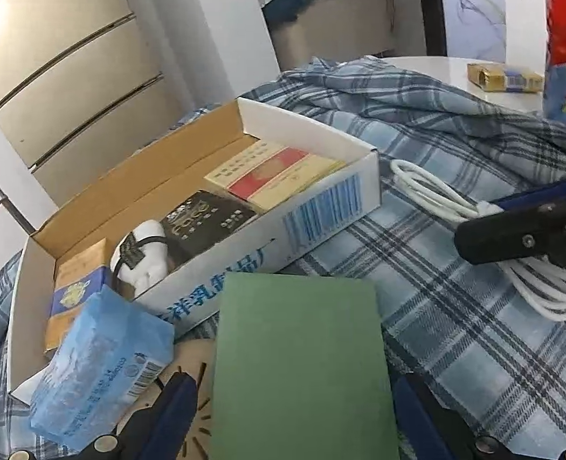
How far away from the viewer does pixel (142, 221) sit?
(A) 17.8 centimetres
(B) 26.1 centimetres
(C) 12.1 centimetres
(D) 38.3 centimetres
(B) 26.1 centimetres
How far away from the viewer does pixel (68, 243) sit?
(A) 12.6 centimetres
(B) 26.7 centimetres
(B) 26.7 centimetres
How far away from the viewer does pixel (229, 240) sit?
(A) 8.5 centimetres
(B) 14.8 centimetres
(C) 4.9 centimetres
(B) 14.8 centimetres
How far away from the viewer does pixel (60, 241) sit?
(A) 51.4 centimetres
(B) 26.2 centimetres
(B) 26.2 centimetres
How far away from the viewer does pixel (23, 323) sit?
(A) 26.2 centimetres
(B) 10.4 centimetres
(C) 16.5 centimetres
(C) 16.5 centimetres
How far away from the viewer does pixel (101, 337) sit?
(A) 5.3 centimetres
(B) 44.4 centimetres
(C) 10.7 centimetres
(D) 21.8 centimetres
(C) 10.7 centimetres
